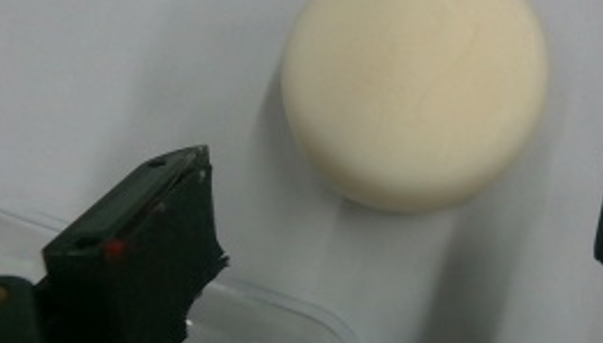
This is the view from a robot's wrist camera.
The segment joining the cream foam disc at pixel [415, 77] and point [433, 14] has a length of 1.6 cm.
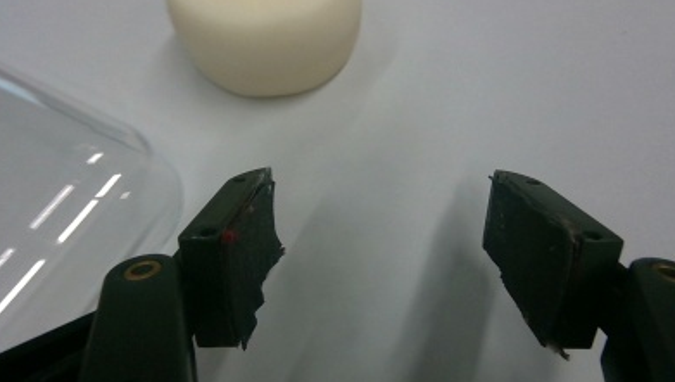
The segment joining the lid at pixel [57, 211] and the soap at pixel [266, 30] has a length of 9.1 cm.
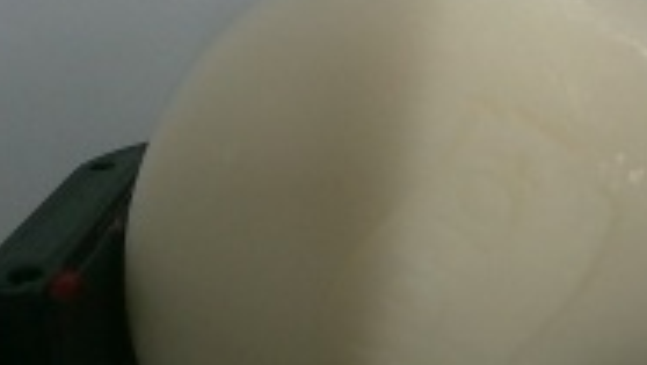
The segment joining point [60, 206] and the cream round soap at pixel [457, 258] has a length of 4.2 cm.
